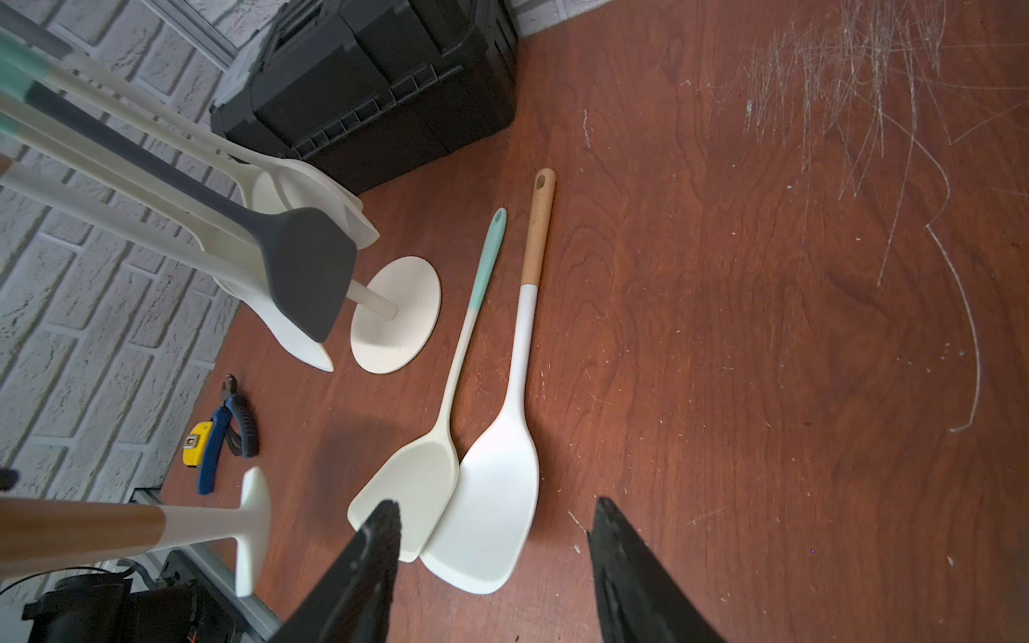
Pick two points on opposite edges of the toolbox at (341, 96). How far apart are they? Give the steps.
Physical span ≈ 35.8 cm
Endpoints: (229, 96), (515, 96)
Span in pixels = 515 - 229 = 286 px
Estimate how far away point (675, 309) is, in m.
0.27
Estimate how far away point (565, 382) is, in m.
0.30
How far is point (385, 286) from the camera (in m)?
0.45
